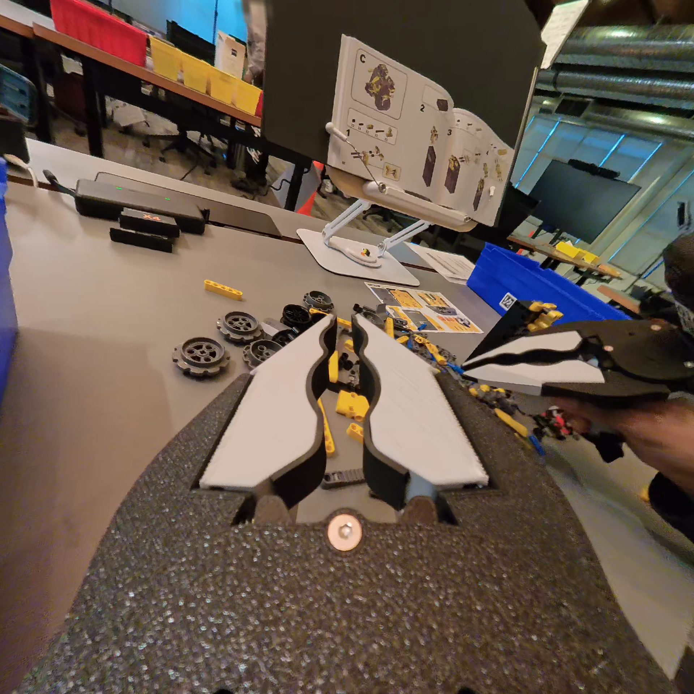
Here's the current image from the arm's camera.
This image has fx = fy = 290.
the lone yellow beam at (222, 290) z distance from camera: 0.31 m
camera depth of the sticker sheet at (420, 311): 0.48 m
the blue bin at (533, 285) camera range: 0.56 m
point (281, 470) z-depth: 0.07 m
